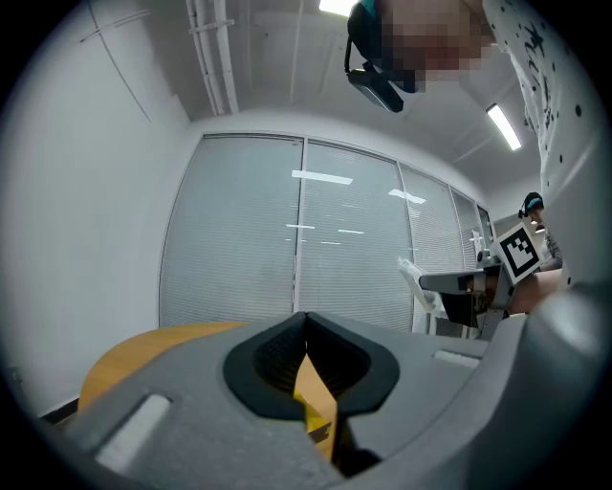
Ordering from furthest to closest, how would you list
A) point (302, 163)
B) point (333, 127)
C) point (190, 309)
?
1. point (333, 127)
2. point (302, 163)
3. point (190, 309)

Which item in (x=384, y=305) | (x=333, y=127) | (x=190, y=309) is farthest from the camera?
(x=333, y=127)

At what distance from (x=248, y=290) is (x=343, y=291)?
0.708 metres

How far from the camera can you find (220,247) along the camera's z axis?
0.982 meters

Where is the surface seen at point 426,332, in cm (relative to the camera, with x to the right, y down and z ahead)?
(127.5, 93.5, 110.3)

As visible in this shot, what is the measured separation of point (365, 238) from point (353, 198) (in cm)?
38.0

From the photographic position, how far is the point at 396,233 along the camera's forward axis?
1.245 metres

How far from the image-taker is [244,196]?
108.6 cm

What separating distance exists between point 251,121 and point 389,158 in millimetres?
1645

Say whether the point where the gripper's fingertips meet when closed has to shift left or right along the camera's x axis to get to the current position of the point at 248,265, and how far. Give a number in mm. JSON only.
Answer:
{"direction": "left", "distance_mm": 418}

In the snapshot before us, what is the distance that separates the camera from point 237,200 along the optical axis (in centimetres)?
107.1

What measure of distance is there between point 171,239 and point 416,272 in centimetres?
145.8

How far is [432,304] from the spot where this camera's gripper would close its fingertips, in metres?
0.221

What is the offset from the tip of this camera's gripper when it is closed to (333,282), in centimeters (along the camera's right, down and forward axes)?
(20.3, 24.4, 95.0)

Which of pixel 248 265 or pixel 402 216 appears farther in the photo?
pixel 402 216

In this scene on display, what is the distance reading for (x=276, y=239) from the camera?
106.0 centimetres

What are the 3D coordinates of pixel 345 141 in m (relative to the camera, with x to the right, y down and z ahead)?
(0.449, -1.144, 1.382)

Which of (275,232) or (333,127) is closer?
(275,232)

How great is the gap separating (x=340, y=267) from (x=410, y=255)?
2.538ft

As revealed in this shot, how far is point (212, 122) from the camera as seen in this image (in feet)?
3.869

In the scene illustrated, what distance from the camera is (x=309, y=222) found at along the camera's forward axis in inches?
44.13

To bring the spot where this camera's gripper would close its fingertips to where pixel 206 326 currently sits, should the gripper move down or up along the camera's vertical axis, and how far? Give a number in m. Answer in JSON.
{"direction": "down", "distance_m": 0.415}

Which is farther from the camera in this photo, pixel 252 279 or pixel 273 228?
pixel 273 228

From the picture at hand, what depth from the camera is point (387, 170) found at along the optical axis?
55.19 inches

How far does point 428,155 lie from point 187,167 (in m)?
3.264

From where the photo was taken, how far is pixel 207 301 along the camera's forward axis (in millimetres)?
888

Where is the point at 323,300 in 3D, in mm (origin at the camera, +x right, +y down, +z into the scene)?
(136, 418, 1023)
